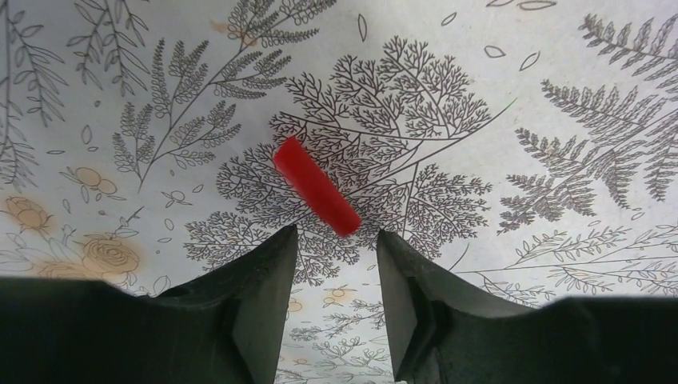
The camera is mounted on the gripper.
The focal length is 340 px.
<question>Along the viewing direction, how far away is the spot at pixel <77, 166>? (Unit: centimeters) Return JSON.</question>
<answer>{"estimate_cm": 14.0}</answer>
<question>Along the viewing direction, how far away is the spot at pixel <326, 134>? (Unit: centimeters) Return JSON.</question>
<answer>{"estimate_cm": 12.7}</answer>
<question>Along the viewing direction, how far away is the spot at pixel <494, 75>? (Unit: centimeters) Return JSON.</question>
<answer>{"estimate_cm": 11.1}</answer>
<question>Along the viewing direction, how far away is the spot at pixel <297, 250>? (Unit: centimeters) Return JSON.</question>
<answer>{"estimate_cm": 15.6}</answer>
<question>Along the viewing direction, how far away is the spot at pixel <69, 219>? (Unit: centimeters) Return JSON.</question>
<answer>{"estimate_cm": 16.0}</answer>
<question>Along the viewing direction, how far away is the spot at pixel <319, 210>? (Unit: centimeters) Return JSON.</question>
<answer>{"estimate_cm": 13.4}</answer>
